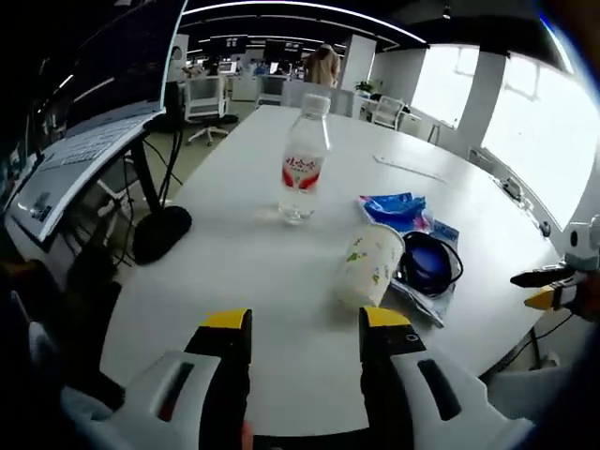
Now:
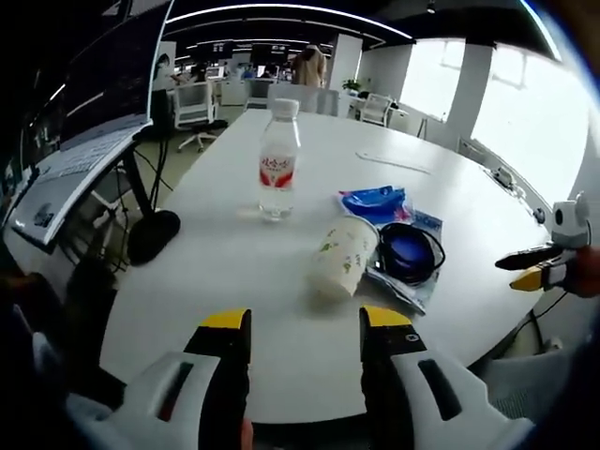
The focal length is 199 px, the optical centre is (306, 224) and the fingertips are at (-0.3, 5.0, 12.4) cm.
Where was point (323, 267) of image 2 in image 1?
[351, 278]
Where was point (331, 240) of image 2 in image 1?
[359, 249]
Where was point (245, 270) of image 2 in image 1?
[262, 276]
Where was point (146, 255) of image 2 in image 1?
[153, 254]
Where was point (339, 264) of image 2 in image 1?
[368, 276]
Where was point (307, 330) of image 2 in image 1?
[328, 342]
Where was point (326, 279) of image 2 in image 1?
[352, 291]
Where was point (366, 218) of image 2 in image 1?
[391, 227]
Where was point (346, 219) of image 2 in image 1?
[374, 228]
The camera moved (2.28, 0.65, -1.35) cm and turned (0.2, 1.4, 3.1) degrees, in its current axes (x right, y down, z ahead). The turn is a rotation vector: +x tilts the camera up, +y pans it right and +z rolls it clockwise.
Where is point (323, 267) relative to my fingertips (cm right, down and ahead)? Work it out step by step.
In image 1: (351, 278)
Lens distortion: small
Without the rotation = (351, 278) rotated by (-0.2, -1.4, -3.1) degrees = (349, 276)
Disparity in x = 349 − 323 = 26 px
Pixels from centre = 349 − 306 = 43 px
Depth = (focal length × move right − pixels from centre × move ahead) / disparity = (199 × 2.28 − 43 × (-1.35)) / 26 = (453.72 − (-58.05)) / 26 = 511.77 / 26 = 19.7 cm
Right of the camera ≈ 1.8 cm
Down from the camera ≈ 4.4 cm
From the fingertips = (right, down, depth) − fingertips = (1.8, 4.4, 19.7) − (-0.3, 5.0, 12.4) = (2.1, -0.6, 7.3) cm
Would the fingertips close on that exact spot? no
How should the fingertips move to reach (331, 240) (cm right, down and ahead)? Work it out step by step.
In image 1: (359, 249)
Lens distortion: too large to triangulate
Depth by eye ≈ 20.8 cm
Right of the camera = (x − centre x) × depth / focal length = (331 − 306) × 20.8 / 199 = 2.6 cm
Down from the camera = (y − centre y) × depth / focal length = (240 − 224) × 20.8 / 199 = 1.7 cm
From the fingertips = (right, down, depth) − fingertips = (2.6, 1.7, 20.8) − (-0.3, 5.0, 12.4) = (2.9, -3.3, 8.4) cm
Would the fingertips close on that exact spot? no
